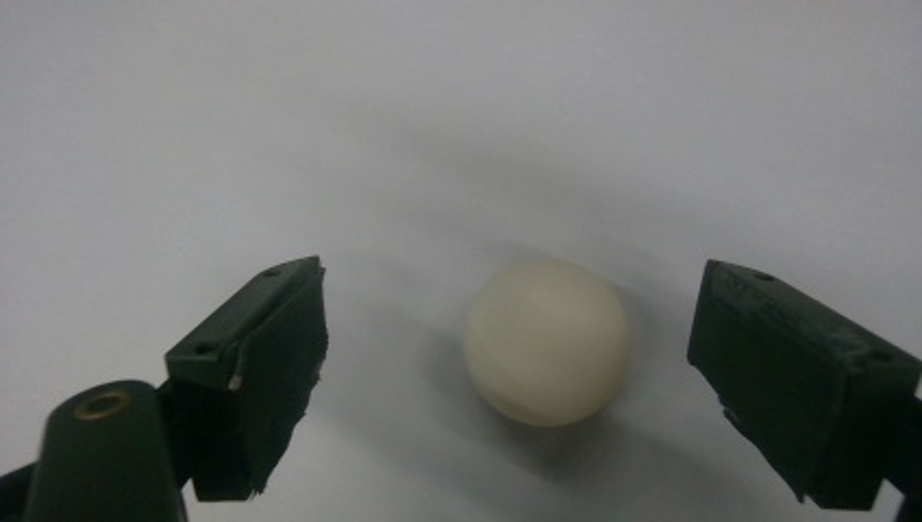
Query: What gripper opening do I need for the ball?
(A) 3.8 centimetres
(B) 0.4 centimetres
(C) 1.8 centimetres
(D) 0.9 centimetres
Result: (A) 3.8 centimetres
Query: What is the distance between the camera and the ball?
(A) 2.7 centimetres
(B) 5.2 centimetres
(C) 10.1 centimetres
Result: (C) 10.1 centimetres
